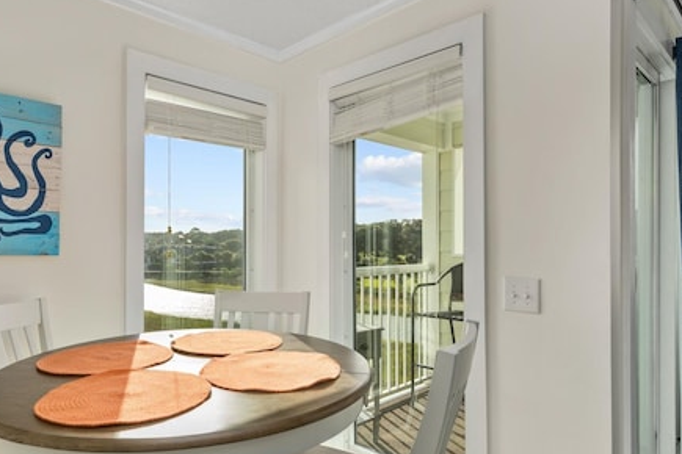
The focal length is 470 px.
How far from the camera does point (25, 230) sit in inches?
73.4

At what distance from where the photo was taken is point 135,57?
2295mm

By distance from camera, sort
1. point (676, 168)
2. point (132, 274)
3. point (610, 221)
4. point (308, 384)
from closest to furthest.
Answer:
point (308, 384) < point (610, 221) < point (132, 274) < point (676, 168)

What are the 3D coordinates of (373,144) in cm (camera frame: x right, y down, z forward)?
(17, -45, 271)

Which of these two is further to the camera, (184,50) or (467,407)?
(184,50)

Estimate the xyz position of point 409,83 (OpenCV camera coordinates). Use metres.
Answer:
(0.32, -0.70, 2.42)

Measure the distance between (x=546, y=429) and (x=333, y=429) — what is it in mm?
1075

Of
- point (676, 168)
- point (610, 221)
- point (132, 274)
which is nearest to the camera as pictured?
point (610, 221)

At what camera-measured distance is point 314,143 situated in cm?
286

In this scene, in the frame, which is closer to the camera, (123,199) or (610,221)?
(610,221)

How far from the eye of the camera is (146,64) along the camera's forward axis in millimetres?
2342

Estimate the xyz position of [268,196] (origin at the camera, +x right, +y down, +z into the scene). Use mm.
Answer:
(-466, -189, 2949)

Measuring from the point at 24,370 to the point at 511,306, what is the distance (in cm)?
177

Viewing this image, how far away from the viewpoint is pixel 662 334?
2.64 metres

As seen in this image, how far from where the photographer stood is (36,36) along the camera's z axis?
1.96 m

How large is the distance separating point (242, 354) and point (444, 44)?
162cm

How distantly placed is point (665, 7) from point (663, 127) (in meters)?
0.57

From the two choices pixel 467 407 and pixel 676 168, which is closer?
pixel 467 407

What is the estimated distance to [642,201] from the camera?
2.51m

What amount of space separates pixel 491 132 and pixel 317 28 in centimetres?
122

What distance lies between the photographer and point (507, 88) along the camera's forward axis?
80.3 inches

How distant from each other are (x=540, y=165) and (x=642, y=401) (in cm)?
141

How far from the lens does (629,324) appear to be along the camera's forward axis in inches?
73.4
